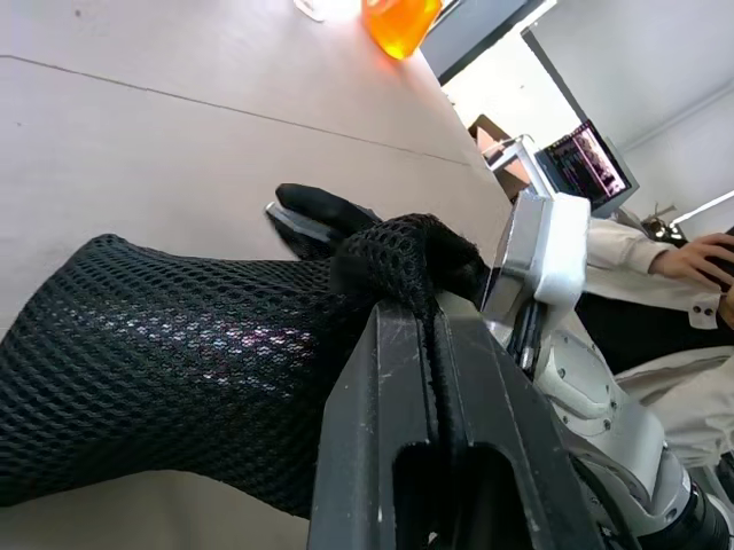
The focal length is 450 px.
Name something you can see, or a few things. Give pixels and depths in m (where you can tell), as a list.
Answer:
- soft black mesh drawstring pouch (173,367)
- silvery sheen (219,337): 0.107 m

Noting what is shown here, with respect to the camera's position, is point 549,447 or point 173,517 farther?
point 173,517

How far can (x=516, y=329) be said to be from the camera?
133 millimetres

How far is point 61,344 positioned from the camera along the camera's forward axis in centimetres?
11.6

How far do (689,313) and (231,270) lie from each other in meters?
1.031

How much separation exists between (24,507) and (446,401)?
0.126m

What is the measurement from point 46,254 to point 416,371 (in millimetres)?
151

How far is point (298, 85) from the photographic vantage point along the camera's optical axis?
362mm

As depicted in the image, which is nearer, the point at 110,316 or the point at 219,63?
the point at 110,316

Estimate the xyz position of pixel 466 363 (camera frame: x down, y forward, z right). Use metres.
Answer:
(0.013, 0.067, 0.015)

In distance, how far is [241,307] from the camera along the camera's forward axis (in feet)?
0.358

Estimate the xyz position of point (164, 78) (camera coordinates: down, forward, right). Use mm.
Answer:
(-110, 246, -112)

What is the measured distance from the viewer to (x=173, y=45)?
0.872 feet

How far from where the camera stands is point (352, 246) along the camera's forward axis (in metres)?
0.103

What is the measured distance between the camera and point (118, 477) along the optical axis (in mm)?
125

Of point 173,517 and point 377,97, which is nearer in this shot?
point 173,517

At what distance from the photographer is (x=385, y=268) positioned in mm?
92

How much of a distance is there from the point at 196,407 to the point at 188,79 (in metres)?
0.223
